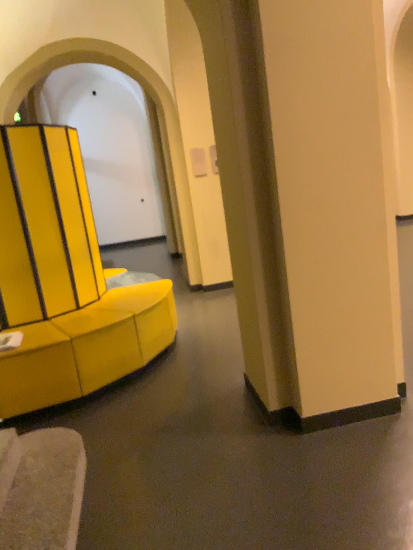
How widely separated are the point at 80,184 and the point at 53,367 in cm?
157

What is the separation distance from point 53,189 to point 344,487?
9.22ft

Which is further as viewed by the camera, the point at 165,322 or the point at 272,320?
the point at 165,322

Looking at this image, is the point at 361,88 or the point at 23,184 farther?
the point at 23,184

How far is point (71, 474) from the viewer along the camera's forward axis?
2.16m

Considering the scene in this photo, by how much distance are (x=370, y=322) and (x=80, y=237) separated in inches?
94.4

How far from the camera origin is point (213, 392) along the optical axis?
10.2 feet

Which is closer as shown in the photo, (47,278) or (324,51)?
(324,51)

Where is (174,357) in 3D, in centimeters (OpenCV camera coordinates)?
(-26, 66, 380)

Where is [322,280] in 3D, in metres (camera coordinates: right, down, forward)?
(0.58, 0.03, 2.36)

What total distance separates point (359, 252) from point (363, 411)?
2.86 feet

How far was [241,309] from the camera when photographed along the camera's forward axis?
2891 mm

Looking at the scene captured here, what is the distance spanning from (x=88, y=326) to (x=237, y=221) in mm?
1346

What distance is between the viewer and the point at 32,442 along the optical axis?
2.48 metres

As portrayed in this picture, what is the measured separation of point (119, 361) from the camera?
11.1ft

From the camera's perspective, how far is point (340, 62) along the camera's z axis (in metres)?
2.16

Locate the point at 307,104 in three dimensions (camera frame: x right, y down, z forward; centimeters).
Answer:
(47, -79, 217)

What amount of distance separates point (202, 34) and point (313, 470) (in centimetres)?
220

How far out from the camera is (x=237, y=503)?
2052 millimetres

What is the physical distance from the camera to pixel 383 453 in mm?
2243

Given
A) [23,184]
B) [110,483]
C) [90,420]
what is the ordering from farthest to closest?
[23,184], [90,420], [110,483]

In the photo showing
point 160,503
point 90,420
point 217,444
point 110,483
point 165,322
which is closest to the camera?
point 160,503

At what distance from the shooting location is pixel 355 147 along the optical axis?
226 centimetres
